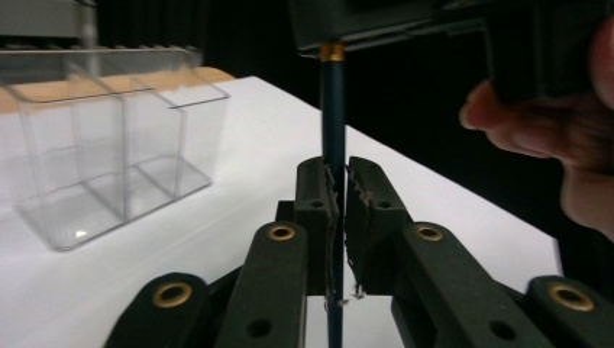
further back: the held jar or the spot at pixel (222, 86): Not found.
